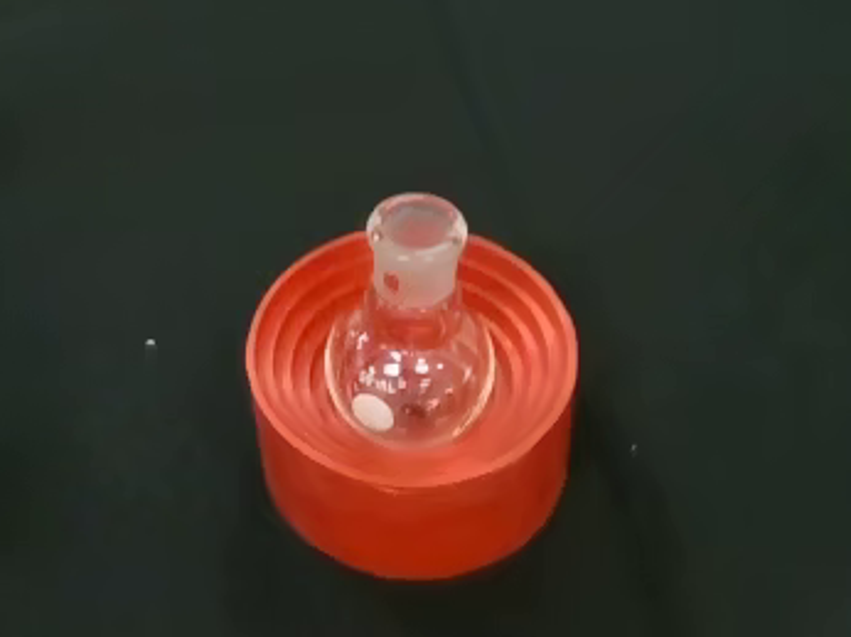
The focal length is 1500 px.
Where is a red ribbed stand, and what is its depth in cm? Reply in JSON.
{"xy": [443, 510], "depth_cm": 40.9}
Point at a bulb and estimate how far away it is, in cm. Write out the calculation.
Location: (409, 357)
Endpoints: (409, 195), (409, 446)
Size in pixels = 446 - 195 = 251 px
Real size ≈ 7.1 cm
Depth = focal length × real size / size in pixels = 1500 × 7.1 / 251 = 42.4 cm
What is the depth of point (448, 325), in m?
0.421
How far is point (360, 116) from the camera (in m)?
0.574
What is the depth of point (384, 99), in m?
0.580
